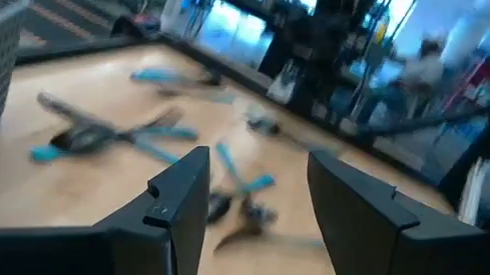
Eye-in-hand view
- How far should the hand move laterally to line up with the blue handle at (x=44, y=153)? In m, please. Round it. Tell me briefly.
- Estimate: 0.19 meters left.
- What's the forward offset of the blue handle at (x=44, y=153) from the fingertips along the tool axis? In m, please. Round it. Tell me briefly.
- Roughly 0.18 meters.
